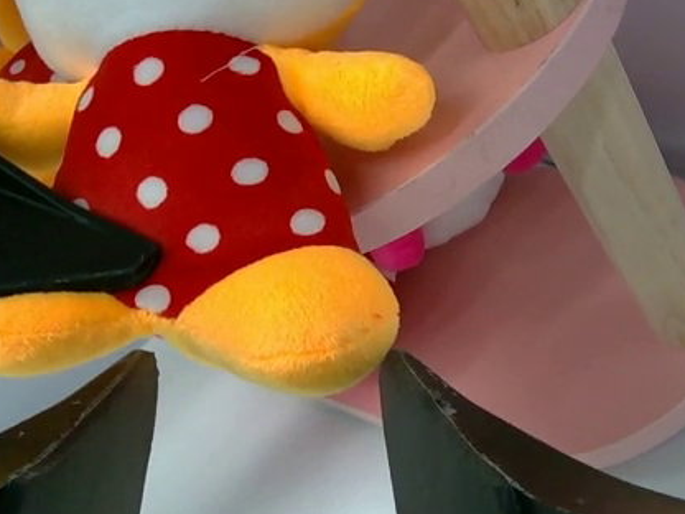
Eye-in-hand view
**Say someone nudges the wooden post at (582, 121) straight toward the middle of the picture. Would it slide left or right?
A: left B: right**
A

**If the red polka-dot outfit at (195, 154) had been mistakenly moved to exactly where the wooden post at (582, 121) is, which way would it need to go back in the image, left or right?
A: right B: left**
B

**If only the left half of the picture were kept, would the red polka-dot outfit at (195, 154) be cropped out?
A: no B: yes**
A

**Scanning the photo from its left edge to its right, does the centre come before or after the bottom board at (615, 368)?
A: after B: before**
B

